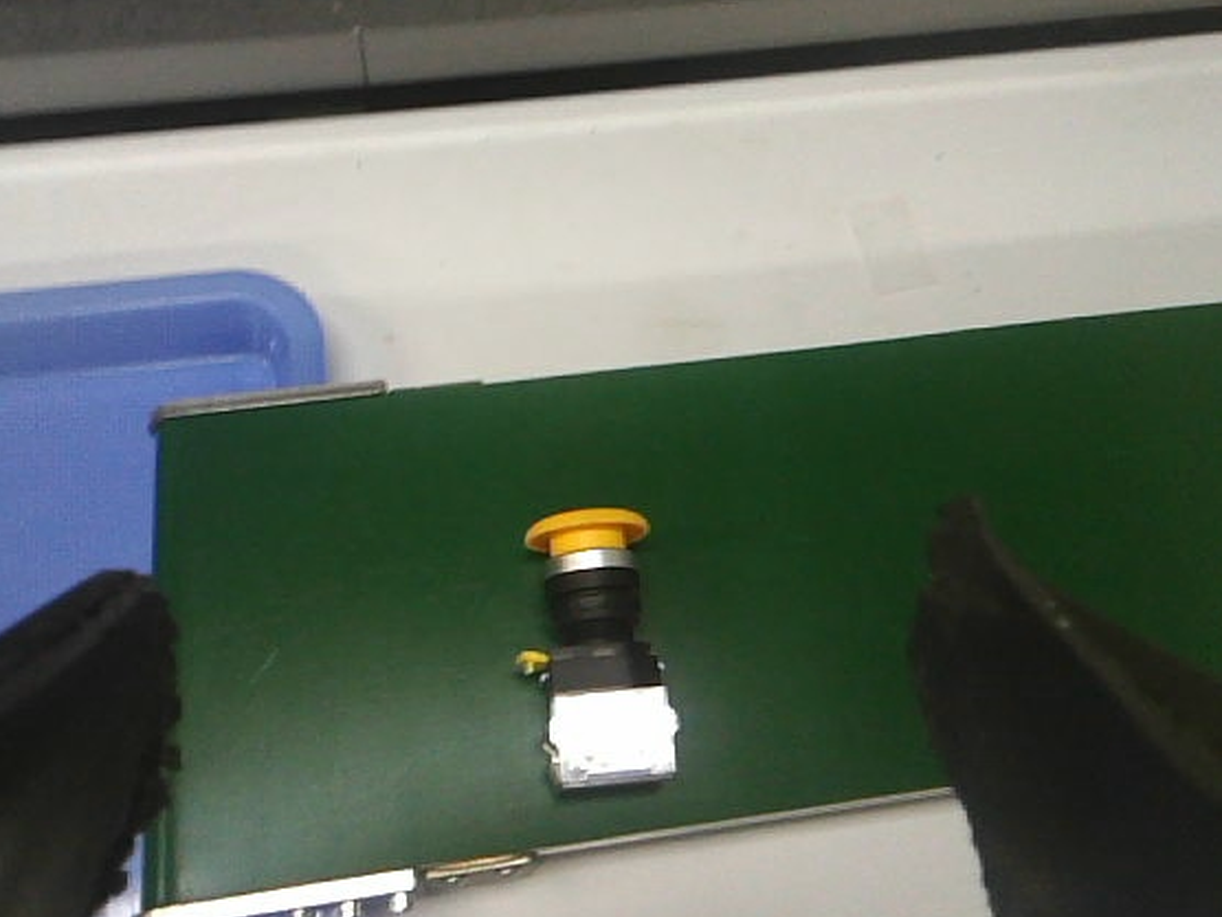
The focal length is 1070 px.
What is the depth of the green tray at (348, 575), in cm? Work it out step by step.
Physical size ≈ 14.5 cm
Edges: (670, 368), (723, 821)
Size in the image = √((723 − 670)² + (821 − 368)²) = 456 px
Distance from the camera = focal length × physical size / size in the image = 1070 × 14.5 / 456 = 34.0 cm
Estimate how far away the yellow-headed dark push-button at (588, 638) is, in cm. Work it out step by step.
Physical size ≈ 8.0 cm
Edges: (570, 510), (610, 785)
Size in the image = √((610 − 570)² + (785 − 510)²) = 278 px
Distance from the camera = focal length × physical size / size in the image = 1070 × 8.0 / 278 = 30.8 cm
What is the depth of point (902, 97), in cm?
52.3
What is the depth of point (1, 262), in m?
0.46
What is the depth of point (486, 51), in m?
0.48
